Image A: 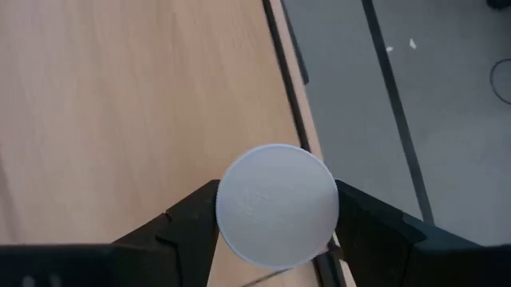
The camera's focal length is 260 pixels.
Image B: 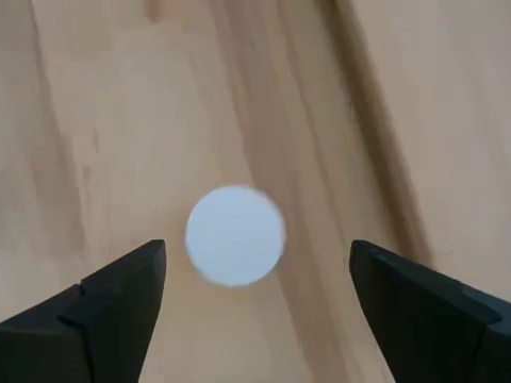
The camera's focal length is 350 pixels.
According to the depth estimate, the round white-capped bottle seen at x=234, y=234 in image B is fifteen centimetres from the camera.
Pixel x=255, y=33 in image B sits twenty-four centimetres from the camera.
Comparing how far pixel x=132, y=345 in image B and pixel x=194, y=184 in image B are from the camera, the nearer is pixel x=132, y=345 in image B.
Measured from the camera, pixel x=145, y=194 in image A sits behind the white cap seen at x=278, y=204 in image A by nine centimetres.
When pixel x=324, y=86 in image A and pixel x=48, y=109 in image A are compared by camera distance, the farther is pixel x=324, y=86 in image A.
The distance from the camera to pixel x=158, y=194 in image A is eighteen centimetres.
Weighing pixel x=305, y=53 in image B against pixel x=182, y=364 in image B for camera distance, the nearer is pixel x=182, y=364 in image B.
